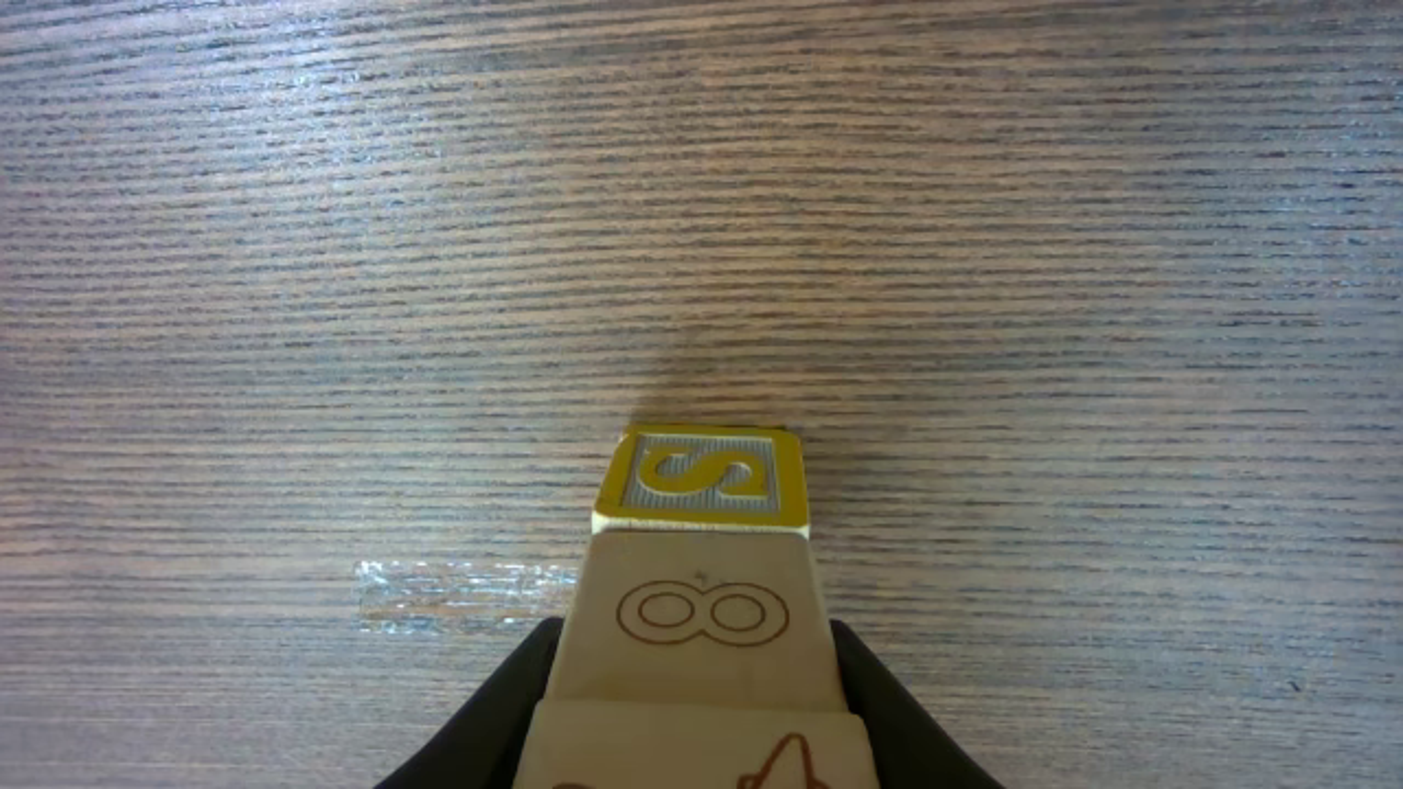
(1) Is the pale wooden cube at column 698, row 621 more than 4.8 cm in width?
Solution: no
